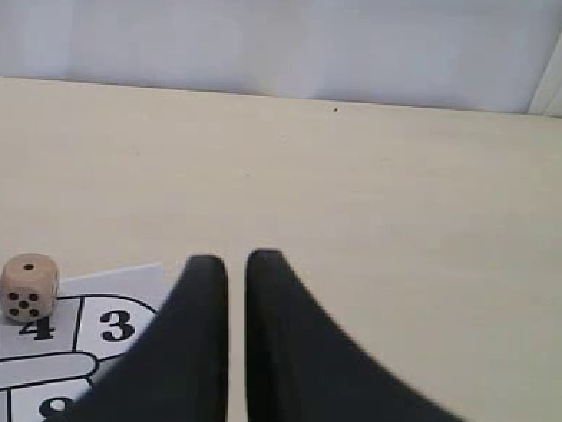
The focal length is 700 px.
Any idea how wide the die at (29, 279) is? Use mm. 31mm
